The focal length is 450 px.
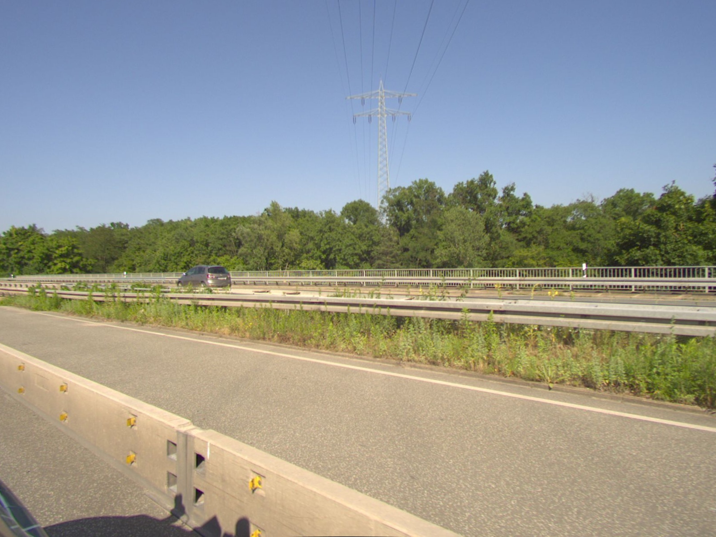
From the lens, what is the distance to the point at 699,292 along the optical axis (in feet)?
58.1

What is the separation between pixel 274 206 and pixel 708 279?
58.5m

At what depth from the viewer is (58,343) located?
10.3 meters

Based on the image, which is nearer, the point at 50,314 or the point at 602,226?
the point at 50,314

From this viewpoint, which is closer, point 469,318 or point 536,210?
point 469,318

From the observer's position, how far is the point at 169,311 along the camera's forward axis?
42.4ft

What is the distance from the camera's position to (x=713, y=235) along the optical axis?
1878cm

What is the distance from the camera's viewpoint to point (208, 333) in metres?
10.6

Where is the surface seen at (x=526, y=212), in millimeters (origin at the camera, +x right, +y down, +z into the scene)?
(28787, -9267, 76821)

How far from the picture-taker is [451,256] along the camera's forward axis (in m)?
67.1

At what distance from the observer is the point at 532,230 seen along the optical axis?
74.0 m

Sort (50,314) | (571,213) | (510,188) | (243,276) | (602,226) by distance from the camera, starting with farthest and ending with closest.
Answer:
(510,188) > (571,213) > (602,226) > (243,276) > (50,314)

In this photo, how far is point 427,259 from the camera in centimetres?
7163

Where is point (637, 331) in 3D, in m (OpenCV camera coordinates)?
(3.65, 0.80, 5.92)

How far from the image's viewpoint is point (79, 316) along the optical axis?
1599cm

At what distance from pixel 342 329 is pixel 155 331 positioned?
6.06 meters

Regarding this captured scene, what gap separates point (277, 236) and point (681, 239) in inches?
2199

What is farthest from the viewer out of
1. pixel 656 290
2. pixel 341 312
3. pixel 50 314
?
pixel 656 290

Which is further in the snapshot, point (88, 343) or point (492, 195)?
point (492, 195)

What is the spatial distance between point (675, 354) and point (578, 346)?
199cm

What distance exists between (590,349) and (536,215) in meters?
76.9

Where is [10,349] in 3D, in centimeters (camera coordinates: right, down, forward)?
(-756, 171, 958)

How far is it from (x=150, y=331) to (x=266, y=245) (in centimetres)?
5794
